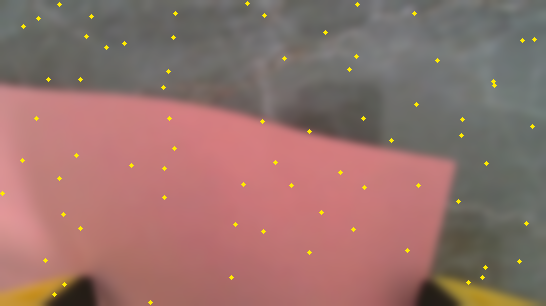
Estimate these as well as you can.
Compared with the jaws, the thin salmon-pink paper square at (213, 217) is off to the left.
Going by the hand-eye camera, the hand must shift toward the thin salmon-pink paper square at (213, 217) up.
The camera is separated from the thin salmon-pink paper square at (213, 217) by 10.1 centimeters.
